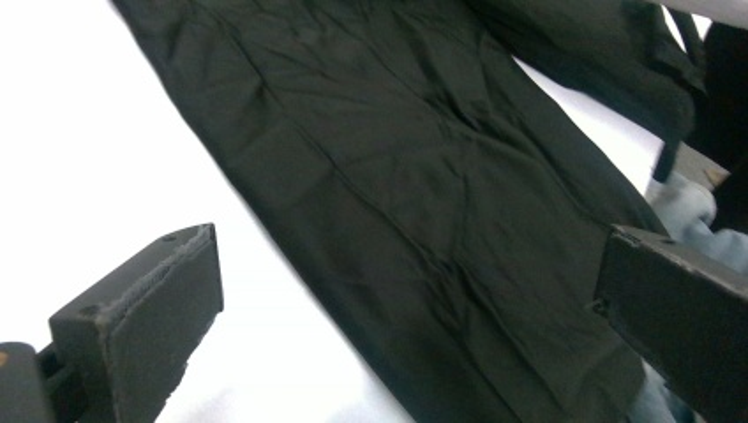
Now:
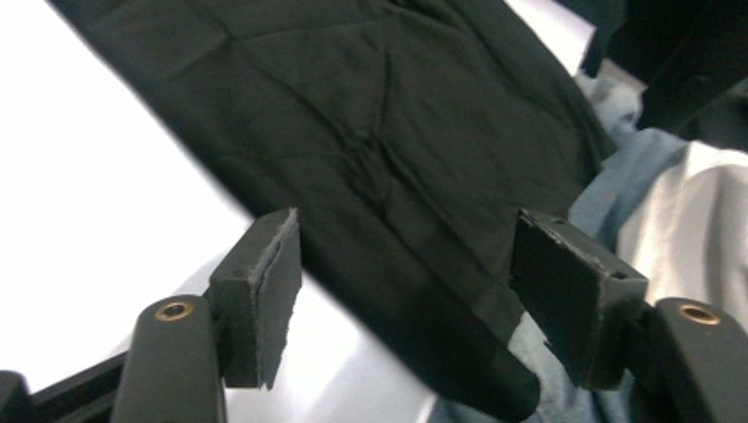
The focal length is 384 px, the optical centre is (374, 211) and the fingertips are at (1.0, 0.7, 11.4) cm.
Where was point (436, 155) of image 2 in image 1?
[510, 280]
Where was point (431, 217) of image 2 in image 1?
[505, 344]
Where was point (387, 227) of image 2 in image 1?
[465, 356]
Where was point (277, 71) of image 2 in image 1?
[371, 197]
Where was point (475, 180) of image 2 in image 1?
[547, 306]
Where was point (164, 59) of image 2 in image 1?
[284, 190]
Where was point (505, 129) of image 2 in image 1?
[575, 252]
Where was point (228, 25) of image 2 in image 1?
[332, 155]
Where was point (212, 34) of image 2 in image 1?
[320, 164]
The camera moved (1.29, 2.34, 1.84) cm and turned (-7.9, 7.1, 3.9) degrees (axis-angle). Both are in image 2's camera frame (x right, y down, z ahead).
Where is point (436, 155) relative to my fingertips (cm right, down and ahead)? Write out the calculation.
In image 1: (510, 280)
Lens distortion: small
With the camera's turn undone = (510, 280) rotated by (7.9, -7.1, -3.9) degrees = (459, 218)
Parallax in y = 218 - 155 = 63 px
Pixels from centre = 218 - 211 = 7 px
Depth = (focal length * move down - pixels from centre * move ahead) / parallax = (384 * 2.34 - 7 * 1.84) / 63 = (898.56 - 12.88) / 63 = 885.68 / 63 = 14.1 cm
Right of the camera = (x - centre x) * depth / focal length = (436 - 374) * 14.1 / 384 = 2.3 cm
Down from the camera = (y - centre y) * depth / focal length = (155 - 211) * 14.1 / 384 = -2.1 cm
Offset = (right, down, depth) - fingertips = (2.3, -2.1, 14.1) - (1.0, 0.7, 11.4) = (1.3, -2.8, 2.7) cm
Would the fingertips close on that exact spot? no
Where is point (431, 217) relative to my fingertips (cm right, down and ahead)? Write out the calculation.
In image 1: (505, 344)
Lens distortion: small
With the camera's turn undone = (505, 344) rotated by (7.9, -7.1, -3.9) degrees = (457, 277)
Parallax in y = 277 - 217 = 60 px
Pixels from centre = 277 - 211 = 66 px
Depth = (focal length * move down - pixels from centre * move ahead) / parallax = (384 * 2.34 - 66 * 1.84) / 60 = (898.56 - 121.44) / 60 = 777.12 / 60 = 13.0 cm
Right of the camera = (x - centre x) * depth / focal length = (431 - 374) * 13.0 / 384 = 1.9 cm
Down from the camera = (y - centre y) * depth / focal length = (217 - 211) * 13.0 / 384 = 0.2 cm
Offset = (right, down, depth) - fingertips = (1.9, 0.2, 13.0) - (1.0, 0.7, 11.4) = (0.9, -0.5, 1.6) cm
Would the fingertips close on that exact spot? no
